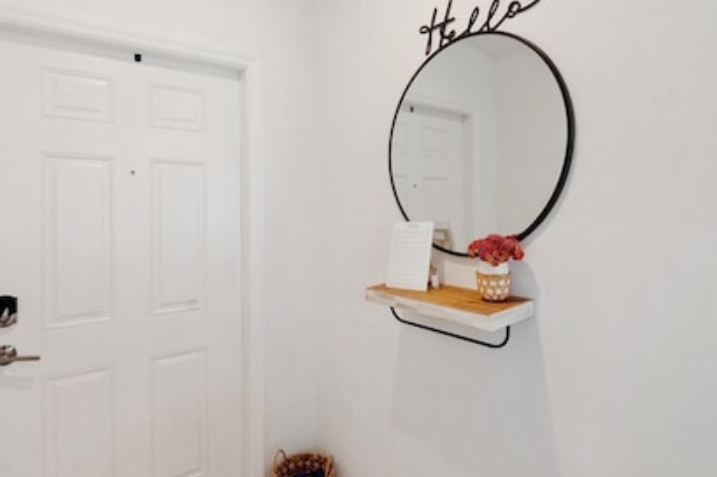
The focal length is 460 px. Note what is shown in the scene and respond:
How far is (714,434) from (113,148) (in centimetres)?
195

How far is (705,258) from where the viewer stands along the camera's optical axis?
945 millimetres

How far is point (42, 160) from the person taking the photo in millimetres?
1594

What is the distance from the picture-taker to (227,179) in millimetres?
1946

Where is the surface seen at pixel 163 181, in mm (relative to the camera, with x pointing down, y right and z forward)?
(-232, -776, 1810)

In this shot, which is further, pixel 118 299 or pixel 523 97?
pixel 118 299

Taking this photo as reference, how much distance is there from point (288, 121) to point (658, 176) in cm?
145

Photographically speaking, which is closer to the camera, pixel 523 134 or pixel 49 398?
pixel 523 134

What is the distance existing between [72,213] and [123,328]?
471 mm

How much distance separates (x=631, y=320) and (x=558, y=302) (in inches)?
6.8

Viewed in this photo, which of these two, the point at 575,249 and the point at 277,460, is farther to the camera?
the point at 277,460

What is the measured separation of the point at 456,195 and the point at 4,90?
1.56 m

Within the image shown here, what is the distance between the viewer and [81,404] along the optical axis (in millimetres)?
1703

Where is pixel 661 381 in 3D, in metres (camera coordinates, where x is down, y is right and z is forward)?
(0.31, 0.66, 1.02)

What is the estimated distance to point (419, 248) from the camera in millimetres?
1463

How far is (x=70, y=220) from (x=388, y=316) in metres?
1.21

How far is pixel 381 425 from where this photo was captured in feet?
5.90

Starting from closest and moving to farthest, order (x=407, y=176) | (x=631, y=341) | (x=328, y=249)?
(x=631, y=341), (x=407, y=176), (x=328, y=249)

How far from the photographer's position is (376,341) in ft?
5.91

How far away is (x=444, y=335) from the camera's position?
1.51 meters

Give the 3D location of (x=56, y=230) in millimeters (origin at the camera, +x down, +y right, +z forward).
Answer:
(-33, -1079, 1631)

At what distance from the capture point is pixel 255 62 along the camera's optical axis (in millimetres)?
1908

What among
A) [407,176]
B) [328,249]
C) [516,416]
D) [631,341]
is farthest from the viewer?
[328,249]
